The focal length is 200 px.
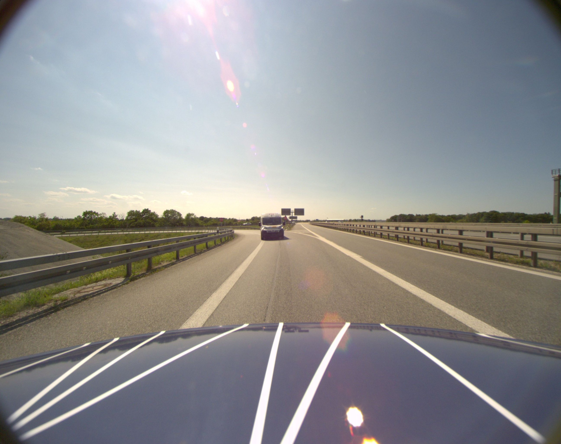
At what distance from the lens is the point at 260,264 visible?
7734 millimetres

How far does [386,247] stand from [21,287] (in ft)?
44.0

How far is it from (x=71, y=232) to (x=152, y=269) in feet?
327

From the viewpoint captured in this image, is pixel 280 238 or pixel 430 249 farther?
pixel 280 238

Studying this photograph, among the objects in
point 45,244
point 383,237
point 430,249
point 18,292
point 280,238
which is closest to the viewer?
point 18,292

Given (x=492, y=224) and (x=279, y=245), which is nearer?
(x=279, y=245)

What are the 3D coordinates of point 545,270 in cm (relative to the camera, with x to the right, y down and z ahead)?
(838, 148, 627)

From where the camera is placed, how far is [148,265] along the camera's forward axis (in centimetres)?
705

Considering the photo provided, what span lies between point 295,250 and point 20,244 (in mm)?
42067

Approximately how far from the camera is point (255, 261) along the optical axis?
331 inches

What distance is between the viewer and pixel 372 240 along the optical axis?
1513 centimetres

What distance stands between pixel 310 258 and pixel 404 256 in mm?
4143

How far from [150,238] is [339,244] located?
63999 millimetres

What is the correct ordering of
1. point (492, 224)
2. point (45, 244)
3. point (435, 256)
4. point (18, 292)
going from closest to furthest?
point (18, 292), point (435, 256), point (492, 224), point (45, 244)

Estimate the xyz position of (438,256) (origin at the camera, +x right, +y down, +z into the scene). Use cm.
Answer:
(675, 138, 846)

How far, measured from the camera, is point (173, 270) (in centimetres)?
724

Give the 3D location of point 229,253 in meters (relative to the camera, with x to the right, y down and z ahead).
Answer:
(-2.89, 1.60, 10.89)

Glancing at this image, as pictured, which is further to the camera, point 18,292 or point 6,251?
point 6,251

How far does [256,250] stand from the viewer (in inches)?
465

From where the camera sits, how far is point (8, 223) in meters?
35.9

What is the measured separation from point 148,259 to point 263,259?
169 inches

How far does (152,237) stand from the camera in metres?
61.0

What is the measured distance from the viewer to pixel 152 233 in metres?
64.7
